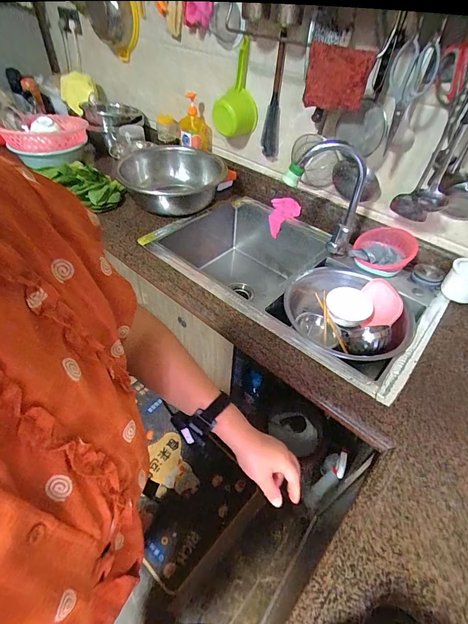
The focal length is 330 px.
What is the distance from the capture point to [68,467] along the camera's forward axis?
8.86 inches

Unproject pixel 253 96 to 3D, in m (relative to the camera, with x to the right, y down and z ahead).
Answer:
(0.059, -0.661, 1.004)

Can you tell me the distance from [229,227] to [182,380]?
927 millimetres

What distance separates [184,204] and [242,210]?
251 mm

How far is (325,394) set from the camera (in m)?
0.697

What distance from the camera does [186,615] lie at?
102.5 cm

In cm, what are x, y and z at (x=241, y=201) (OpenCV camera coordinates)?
(2.8, -41.1, 121.8)

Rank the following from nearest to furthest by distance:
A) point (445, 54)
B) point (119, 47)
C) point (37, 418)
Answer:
1. point (37, 418)
2. point (445, 54)
3. point (119, 47)

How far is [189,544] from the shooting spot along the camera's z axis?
116.8 centimetres

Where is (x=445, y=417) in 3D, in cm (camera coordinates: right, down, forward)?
(43.5, 21.6, 67.9)

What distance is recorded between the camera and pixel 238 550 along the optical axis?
1.145m

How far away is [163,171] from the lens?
122.4cm

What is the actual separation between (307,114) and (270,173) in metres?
0.253

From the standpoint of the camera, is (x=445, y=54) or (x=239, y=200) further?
(x=239, y=200)

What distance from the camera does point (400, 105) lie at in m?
0.790

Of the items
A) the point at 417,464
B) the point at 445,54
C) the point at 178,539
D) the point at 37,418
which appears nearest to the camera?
the point at 37,418

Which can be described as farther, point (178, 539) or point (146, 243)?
point (178, 539)

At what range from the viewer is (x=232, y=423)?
50.2 centimetres

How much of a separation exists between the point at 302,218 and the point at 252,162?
0.273m

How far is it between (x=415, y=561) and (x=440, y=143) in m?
0.876

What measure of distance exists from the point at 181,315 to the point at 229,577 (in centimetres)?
89.0

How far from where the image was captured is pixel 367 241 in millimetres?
1039

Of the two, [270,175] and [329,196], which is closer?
[329,196]
